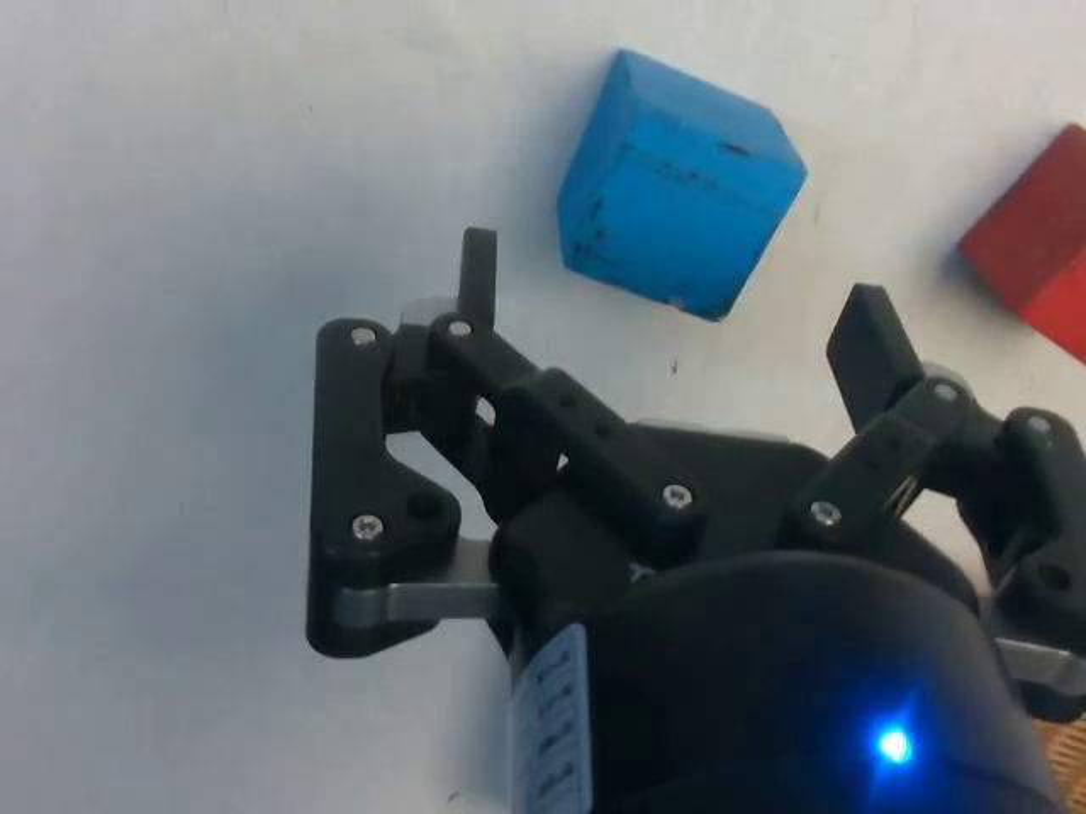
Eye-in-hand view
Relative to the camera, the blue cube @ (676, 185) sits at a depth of 263 mm.
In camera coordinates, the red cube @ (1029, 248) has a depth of 296 mm.
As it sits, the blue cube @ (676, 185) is 51 mm tall.
